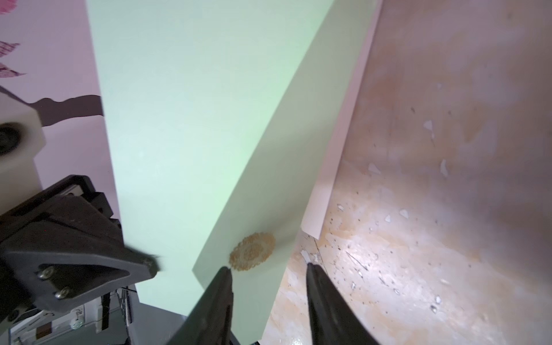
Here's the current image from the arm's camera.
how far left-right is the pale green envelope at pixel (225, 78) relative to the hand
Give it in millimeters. left: 17 mm
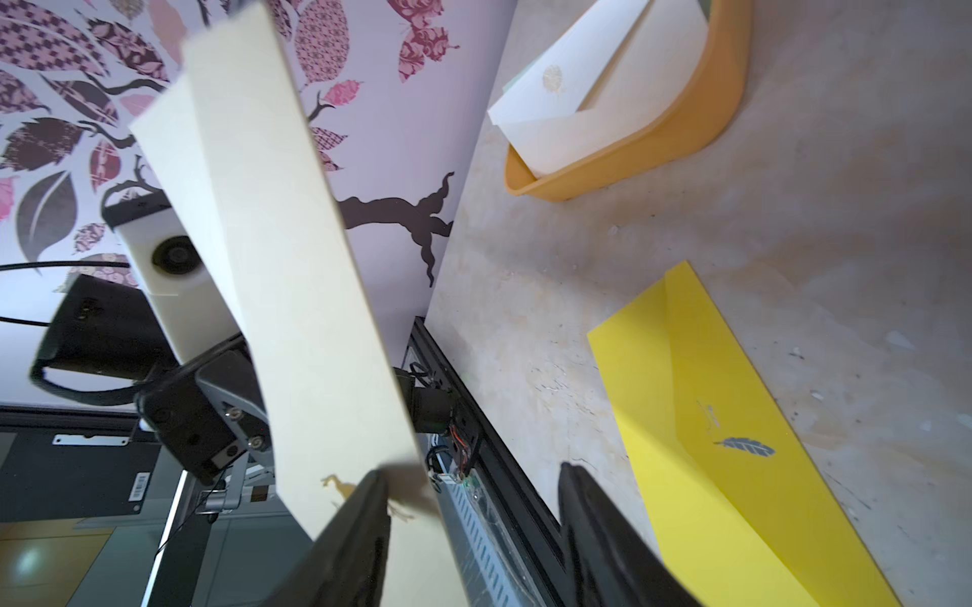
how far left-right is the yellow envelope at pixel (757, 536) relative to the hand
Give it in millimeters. right: 162 mm
